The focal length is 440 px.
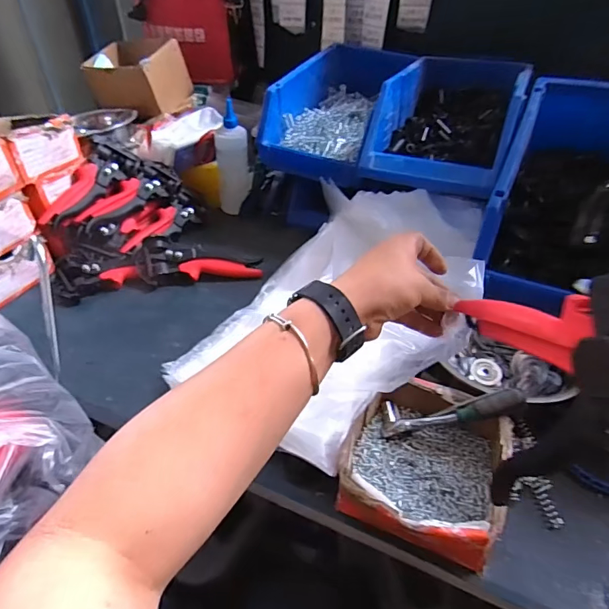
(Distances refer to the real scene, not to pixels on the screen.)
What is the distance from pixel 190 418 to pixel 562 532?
0.389 meters

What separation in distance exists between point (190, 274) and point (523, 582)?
602 millimetres

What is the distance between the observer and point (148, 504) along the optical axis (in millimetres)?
243

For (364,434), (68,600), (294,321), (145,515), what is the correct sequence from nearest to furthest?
1. (68,600)
2. (145,515)
3. (294,321)
4. (364,434)

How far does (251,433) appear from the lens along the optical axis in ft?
0.923

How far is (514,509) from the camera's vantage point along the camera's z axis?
45.3 centimetres

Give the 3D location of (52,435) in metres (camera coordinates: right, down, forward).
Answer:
(-0.184, 0.096, 0.324)

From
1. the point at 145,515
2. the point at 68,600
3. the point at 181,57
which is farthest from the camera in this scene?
the point at 181,57

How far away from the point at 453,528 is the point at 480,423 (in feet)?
0.501

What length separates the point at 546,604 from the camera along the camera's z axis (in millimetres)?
398

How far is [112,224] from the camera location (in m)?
0.787

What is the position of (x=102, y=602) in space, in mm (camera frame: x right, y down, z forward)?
(-94, 139, 207)

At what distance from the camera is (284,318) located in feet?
1.033

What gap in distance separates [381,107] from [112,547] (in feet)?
2.012

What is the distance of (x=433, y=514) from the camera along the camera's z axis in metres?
0.437

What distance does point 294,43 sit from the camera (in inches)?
37.34

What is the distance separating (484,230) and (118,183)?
0.621 m

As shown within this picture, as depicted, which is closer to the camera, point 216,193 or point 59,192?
point 59,192

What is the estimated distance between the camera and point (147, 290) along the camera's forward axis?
0.739 meters

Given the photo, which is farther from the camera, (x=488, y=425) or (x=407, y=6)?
(x=407, y=6)

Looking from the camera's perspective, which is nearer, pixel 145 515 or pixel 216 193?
pixel 145 515

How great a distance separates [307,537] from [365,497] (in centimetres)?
55.6

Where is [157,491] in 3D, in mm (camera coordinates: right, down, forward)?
(-82, 104, 246)
